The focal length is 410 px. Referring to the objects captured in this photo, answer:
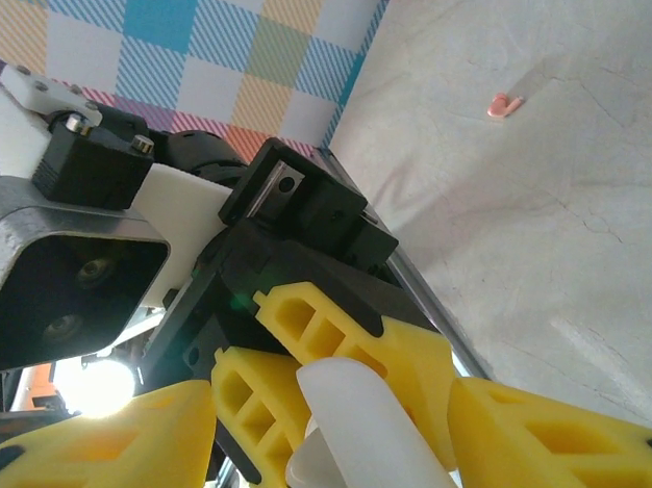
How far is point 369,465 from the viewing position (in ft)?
0.225

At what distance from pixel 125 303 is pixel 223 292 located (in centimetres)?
3.0

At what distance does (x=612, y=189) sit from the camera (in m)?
0.294

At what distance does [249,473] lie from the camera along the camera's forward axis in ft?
0.375

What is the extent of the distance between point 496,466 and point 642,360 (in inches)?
10.57

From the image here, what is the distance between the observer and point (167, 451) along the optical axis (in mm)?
68

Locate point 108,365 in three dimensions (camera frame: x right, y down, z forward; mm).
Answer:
(-574, 323, 1069)

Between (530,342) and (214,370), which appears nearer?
(214,370)

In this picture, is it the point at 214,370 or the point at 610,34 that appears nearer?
the point at 214,370

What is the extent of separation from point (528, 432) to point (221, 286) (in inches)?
3.83

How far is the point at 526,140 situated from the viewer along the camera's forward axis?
14.28 inches

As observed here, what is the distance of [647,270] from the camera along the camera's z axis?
0.270 meters

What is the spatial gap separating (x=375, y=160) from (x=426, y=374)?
49.7cm

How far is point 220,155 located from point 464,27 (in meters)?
0.380

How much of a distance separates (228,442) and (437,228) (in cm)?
37.0

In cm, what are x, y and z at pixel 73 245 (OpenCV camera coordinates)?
(-5.5, 0.0, 8.9)

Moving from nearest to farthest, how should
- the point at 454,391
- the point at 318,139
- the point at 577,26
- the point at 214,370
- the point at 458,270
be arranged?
1. the point at 454,391
2. the point at 214,370
3. the point at 577,26
4. the point at 458,270
5. the point at 318,139

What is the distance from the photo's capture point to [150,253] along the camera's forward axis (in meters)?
0.109

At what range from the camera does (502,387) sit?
8.2cm

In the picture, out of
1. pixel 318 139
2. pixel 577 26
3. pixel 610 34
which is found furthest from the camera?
pixel 318 139

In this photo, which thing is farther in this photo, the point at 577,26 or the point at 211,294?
the point at 577,26

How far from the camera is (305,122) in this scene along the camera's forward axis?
0.725 metres

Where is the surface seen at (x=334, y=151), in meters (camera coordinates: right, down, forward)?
(0.015, -0.155, 0.685)
